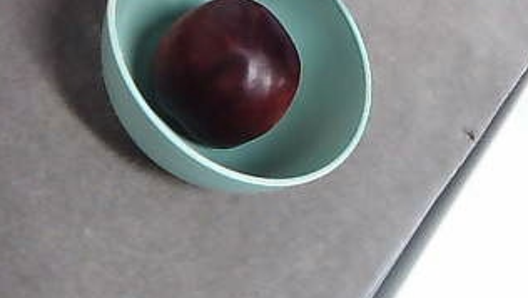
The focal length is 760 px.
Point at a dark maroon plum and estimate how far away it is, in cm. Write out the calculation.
Position in the image: (228, 62)
Endpoints: (177, 23), (276, 122)
Size in the image = √((276 − 177)² + (122 − 23)²) = 140 px
True size ≈ 5.8 cm
Distance = focal length × true size ÷ size in the image = 760 × 5.8 ÷ 140 = 31.5 cm
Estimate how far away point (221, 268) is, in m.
0.332
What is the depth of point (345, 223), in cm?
37.4
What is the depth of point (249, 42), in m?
0.305
